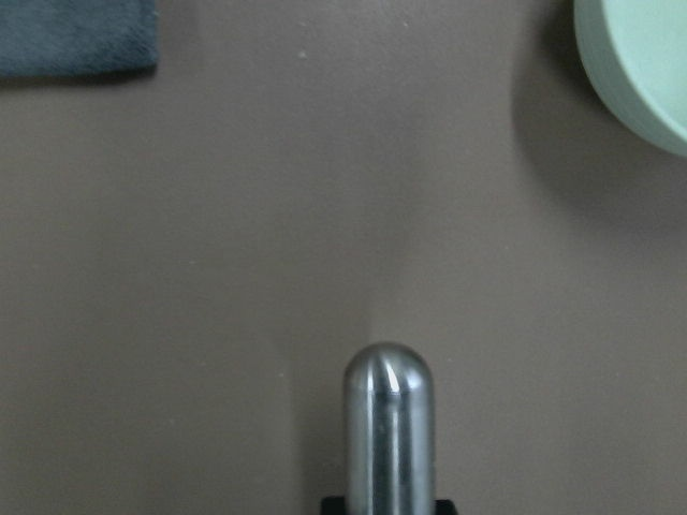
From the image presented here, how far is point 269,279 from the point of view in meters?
0.221

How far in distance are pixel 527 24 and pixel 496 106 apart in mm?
39

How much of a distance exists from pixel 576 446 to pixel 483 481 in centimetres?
4.7

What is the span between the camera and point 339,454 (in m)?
0.227

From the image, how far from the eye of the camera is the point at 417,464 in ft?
0.485

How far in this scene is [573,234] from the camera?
0.229 m

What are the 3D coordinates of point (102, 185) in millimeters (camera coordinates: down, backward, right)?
(-31, -214, -105)

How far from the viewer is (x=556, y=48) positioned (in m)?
0.224

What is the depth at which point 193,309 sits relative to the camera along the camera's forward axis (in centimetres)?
22.0

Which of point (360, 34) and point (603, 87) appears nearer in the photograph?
point (603, 87)

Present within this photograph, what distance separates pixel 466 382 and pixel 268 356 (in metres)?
0.091

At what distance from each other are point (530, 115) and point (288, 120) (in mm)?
109

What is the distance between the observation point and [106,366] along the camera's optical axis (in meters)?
0.219

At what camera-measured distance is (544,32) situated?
0.223 m

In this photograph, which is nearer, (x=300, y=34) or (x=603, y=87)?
(x=603, y=87)

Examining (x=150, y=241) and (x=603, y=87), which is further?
(x=150, y=241)

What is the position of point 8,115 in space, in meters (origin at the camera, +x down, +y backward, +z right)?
(-0.060, -0.210, -0.143)

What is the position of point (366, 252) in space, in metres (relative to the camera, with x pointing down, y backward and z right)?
(-0.001, -0.223, 0.010)

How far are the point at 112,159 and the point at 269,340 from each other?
0.343 ft

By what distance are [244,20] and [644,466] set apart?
0.277 metres

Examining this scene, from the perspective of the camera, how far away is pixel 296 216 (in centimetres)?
22.0
